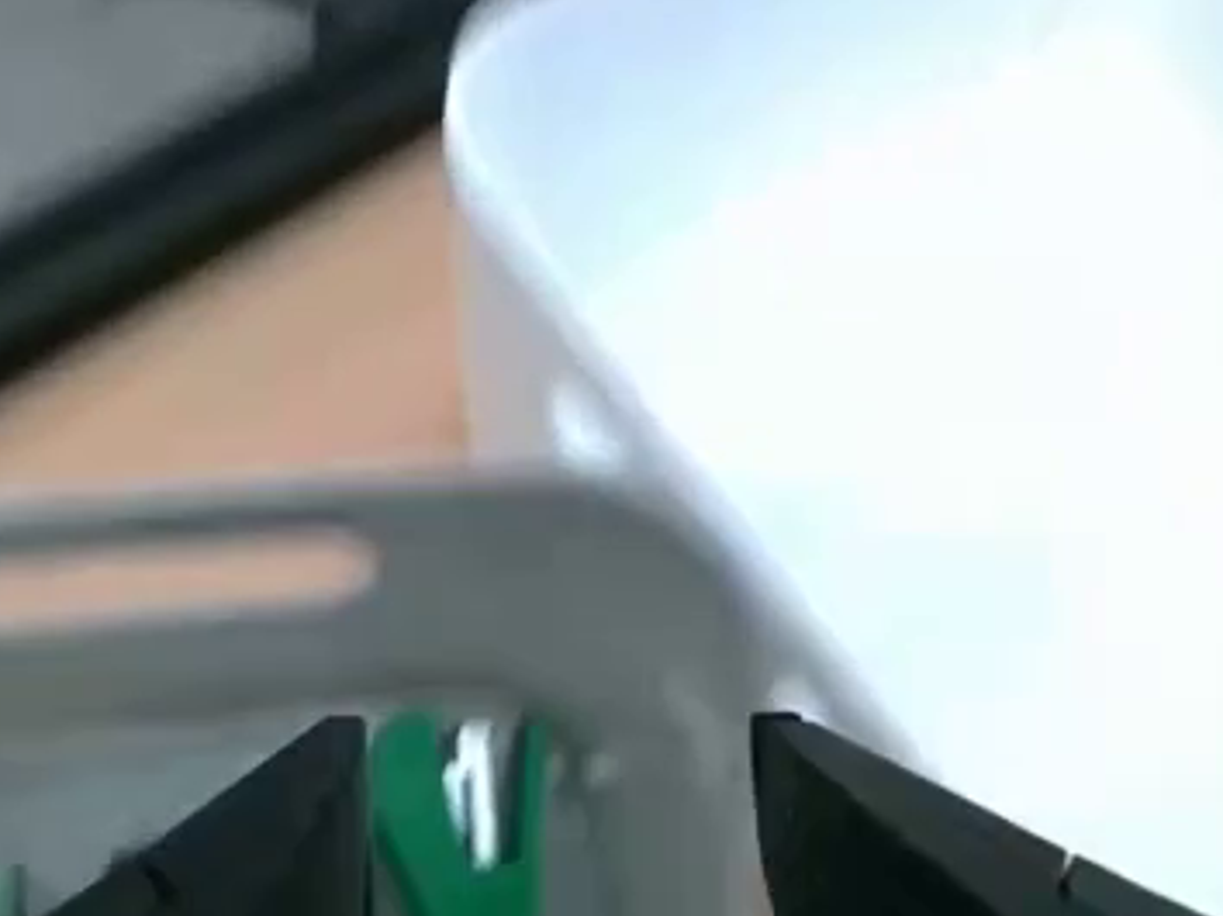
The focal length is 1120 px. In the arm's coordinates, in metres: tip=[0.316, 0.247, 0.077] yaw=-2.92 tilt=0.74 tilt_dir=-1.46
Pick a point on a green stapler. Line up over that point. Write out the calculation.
Green stapler: pixel (471, 841)
Spot straight below the gripper: (478, 846)
Error right in the picture ~ -0.001 m
Error up in the picture ~ 0.000 m
Picture right, in the arm's axes = (cos(yaw), sin(yaw)) = (cos(-2.92), sin(-2.92)) = (-0.976, -0.220)
Picture up, in the arm's axes = (-sin(yaw), cos(yaw)) = (0.220, -0.976)
Move = error right * picture right + error up * picture up = -0.001 * (-0.976, -0.220) + 0.000 * (0.220, -0.976) = (0.001, 0.000) m
Target = tip + move = (0.316, 0.247) + (0.001, 0.000) = (0.317, 0.247) m
Distance to move = sqrt(0.001**2 + 0.000**2) = 0.001 m
Already lined up (within 0.02 m)? 0.001 < 0.02, so yes
